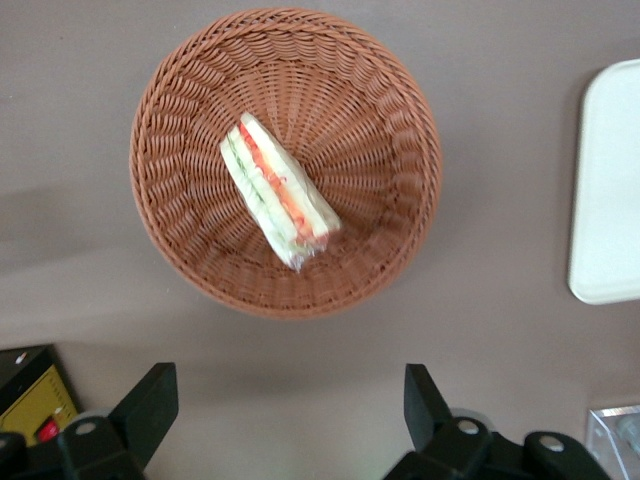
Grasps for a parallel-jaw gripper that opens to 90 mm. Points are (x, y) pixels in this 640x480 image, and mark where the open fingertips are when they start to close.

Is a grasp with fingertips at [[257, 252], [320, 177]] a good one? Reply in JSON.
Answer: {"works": true}

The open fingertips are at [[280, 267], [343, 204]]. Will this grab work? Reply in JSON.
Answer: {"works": true}

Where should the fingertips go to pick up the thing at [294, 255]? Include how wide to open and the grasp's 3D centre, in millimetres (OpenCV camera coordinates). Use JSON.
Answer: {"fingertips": [[261, 239], [315, 183]], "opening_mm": 68, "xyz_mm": [-30, -28, 329]}

